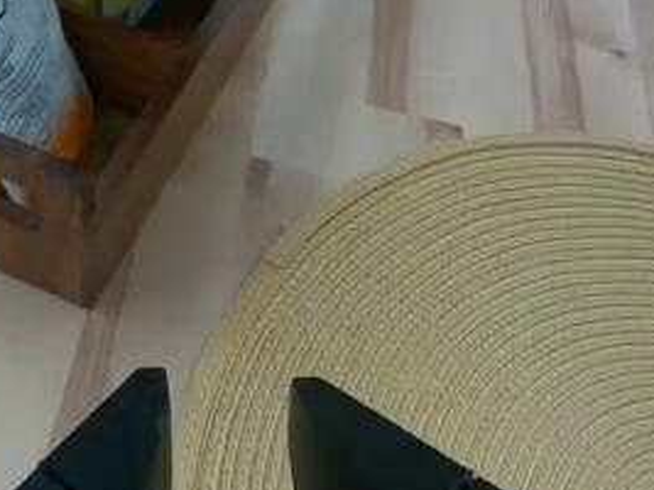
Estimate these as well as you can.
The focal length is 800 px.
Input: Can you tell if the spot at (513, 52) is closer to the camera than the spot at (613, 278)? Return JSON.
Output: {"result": false}
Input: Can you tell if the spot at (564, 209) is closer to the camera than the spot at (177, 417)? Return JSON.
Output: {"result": false}
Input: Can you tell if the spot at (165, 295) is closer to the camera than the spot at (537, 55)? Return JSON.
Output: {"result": true}
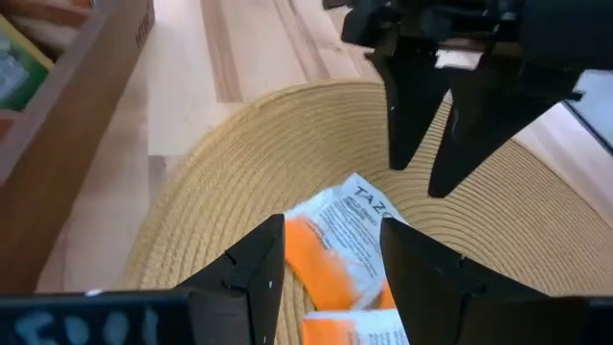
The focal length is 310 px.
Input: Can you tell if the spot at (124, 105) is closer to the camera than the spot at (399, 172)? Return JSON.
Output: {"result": true}
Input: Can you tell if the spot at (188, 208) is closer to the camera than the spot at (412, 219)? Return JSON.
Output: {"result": true}
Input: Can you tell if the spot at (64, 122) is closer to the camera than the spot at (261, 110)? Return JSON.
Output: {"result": true}
